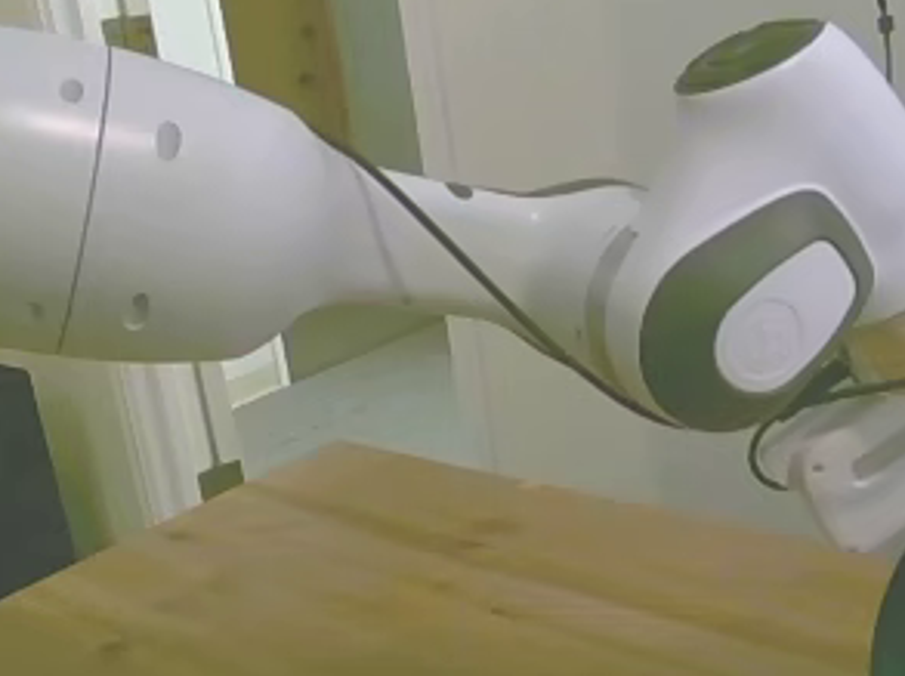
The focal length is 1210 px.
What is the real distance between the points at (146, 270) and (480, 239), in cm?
20.5
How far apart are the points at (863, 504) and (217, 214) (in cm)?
35.8
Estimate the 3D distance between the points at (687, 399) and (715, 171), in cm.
9.4
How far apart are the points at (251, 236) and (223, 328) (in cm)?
3.5
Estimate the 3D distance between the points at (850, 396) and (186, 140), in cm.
34.4
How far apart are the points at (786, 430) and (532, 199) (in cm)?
16.7
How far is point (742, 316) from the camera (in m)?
0.481
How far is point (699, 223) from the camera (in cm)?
49.0
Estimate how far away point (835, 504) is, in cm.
59.4
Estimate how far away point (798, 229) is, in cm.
48.3
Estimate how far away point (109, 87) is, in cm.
39.7
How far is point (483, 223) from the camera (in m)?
0.568
